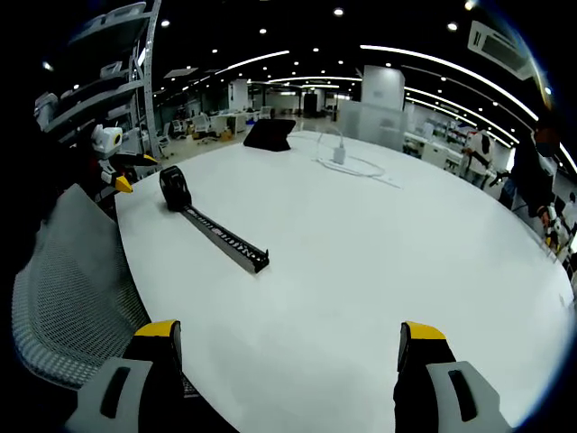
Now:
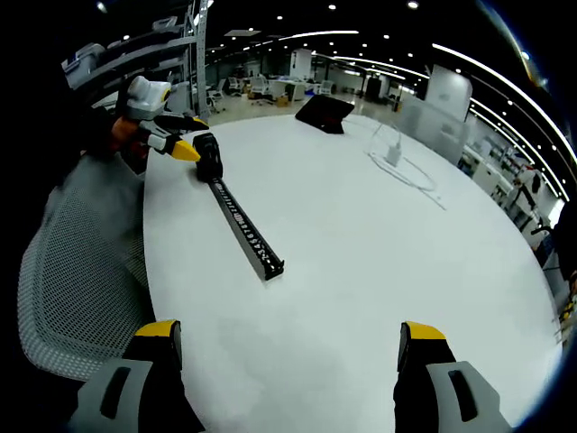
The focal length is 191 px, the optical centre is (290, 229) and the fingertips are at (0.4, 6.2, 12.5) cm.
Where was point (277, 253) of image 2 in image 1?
[258, 249]
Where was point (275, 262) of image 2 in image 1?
[260, 255]
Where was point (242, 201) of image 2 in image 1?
[216, 218]
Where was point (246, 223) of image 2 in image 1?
[225, 233]
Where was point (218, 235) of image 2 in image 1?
[201, 249]
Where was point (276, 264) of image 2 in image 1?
[262, 256]
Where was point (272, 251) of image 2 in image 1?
[255, 247]
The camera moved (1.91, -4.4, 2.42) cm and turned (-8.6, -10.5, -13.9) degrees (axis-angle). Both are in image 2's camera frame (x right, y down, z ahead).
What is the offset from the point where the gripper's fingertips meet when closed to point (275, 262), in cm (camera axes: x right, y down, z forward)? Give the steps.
Match in image 1: (260, 255)
Lens distortion: small
Corrected for the turn = (260, 255) rotated by (8.6, 10.5, 13.9) degrees = (293, 223)
Disparity in y = 223 - 262 = -39 px
Pixels from centre = 223 - 229 = -6 px
Depth = (focal length · move down - pixels from centre · move ahead) / disparity = (191 · (-4.4) - (-6) · 2.42) / (-39) = (-840.4 - (-14.52)) / (-39) = -825.88 / (-39) = 21.2 cm
Right of the camera = (x - centre x) · depth / focal length = (275 - 290) · 21.2 / 191 = -1.7 cm
Down from the camera = (y - centre y) · depth / focal length = (262 - 229) · 21.2 / 191 = 3.7 cm
Offset = (right, down, depth) - fingertips = (-1.7, 3.7, 21.2) - (0.4, 6.2, 12.5) = (-2.1, -2.5, 8.7) cm
Between the fingers? no
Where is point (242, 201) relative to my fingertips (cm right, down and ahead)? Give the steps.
Match in image 1: (216, 218)
Lens distortion: small
Corrected for the turn = (216, 218) rotated by (8.6, 10.5, 13.9) degrees = (260, 177)
Disparity in y = 177 - 201 = -24 px
Pixels from centre = 177 - 229 = -52 px
Depth = (focal length · move down - pixels from centre · move ahead) / disparity = (191 · (-4.4) - (-52) · 2.42) / (-24) = (-840.4 - (-125.84)) / (-24) = -714.56 / (-24) = 29.8 cm
Right of the camera ≈ -7.6 cm
Down from the camera ≈ -4.5 cm
Offset = (right, down, depth) - fingertips = (-7.6, -4.5, 29.8) - (0.4, 6.2, 12.5) = (-8.0, -10.7, 17.3) cm
Between the fingers? no
